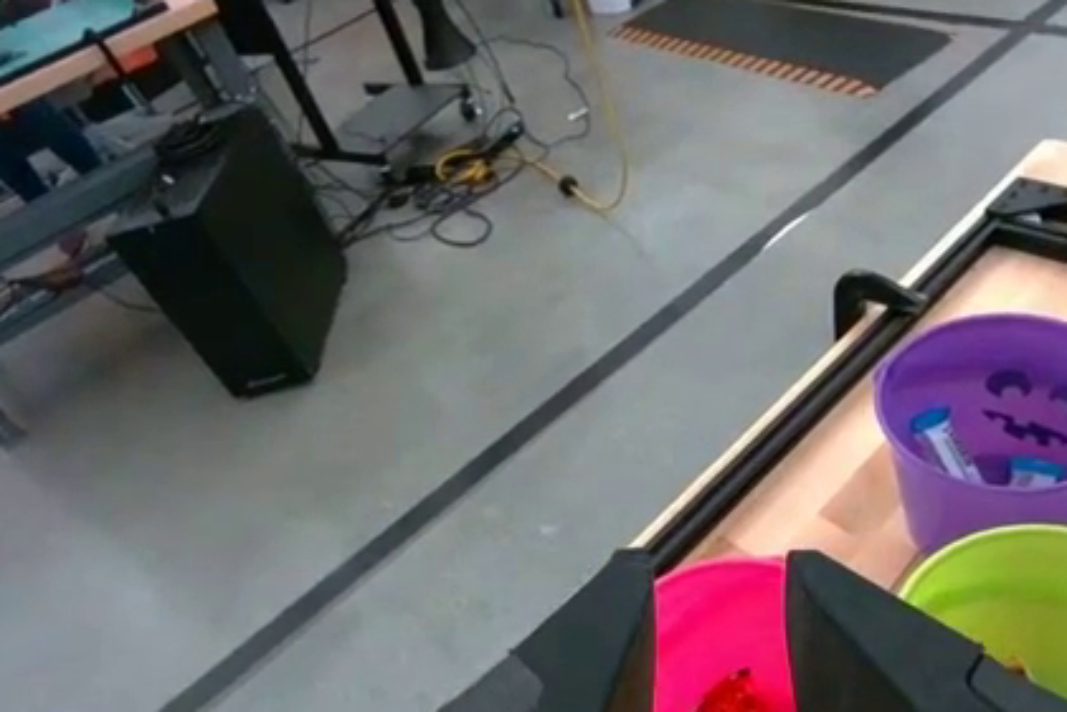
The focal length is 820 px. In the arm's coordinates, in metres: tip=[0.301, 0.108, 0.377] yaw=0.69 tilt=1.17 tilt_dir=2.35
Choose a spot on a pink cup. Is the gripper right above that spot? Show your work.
Pink cup: at (721, 596)
Going straight down, the gripper lands: below the image
Gap right in the image ≈ -0.025 m
Gap up in the image ≈ 0.204 m
Image right, in the arm's axes = (cos(yaw), sin(yaw)) = (cos(0.69), sin(0.69)) = (0.771, 0.637)
Image up, in the arm's axes = (-sin(yaw), cos(yaw)) = (-0.637, 0.771)
Move = gap right × image right + gap up × image up = -0.025 × (0.771, 0.637) + 0.204 × (-0.637, 0.771) = (-0.149, 0.141) m
Goal = tip + move = (0.301, 0.108) + (-0.149, 0.141) = (0.152, 0.249) m
Distance to move = √((-0.149)² + 0.141²) = 0.205 m
Lined up (within 0.02 m)? 0.205 ≥ 0.02, so no
